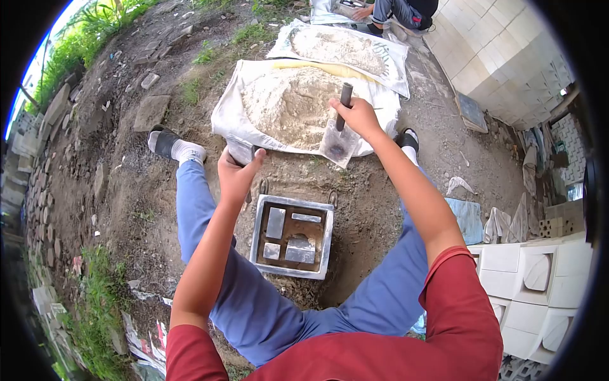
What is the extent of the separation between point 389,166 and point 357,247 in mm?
453

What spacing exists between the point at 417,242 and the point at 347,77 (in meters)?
0.87

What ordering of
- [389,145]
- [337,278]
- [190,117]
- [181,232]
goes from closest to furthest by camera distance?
[389,145] < [181,232] < [337,278] < [190,117]

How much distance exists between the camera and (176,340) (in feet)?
0.64

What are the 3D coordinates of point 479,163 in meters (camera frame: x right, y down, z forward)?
(1.170, -0.218, 0.859)

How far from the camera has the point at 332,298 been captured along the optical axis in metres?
0.69

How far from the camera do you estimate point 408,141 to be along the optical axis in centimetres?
76.6

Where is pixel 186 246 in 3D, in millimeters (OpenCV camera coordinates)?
(-251, 108, 368)

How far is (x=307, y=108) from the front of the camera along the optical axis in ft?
2.58

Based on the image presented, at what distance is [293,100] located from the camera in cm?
75.5

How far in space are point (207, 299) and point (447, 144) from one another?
1.26 m

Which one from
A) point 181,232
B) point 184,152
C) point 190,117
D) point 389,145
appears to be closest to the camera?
point 389,145

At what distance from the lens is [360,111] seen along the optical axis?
1.287 feet

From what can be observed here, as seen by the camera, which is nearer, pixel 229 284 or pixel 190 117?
pixel 229 284

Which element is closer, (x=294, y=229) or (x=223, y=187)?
(x=223, y=187)

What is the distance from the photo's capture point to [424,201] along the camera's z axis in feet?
1.02

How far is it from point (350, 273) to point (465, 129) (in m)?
1.19

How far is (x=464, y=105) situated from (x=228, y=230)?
59.43 inches

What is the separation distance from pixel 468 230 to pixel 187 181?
4.317 feet

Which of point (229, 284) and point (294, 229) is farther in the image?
point (294, 229)

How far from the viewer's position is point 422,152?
0.83 meters

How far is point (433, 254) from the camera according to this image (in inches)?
11.35

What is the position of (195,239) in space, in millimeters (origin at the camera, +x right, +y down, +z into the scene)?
(-232, 94, 382)
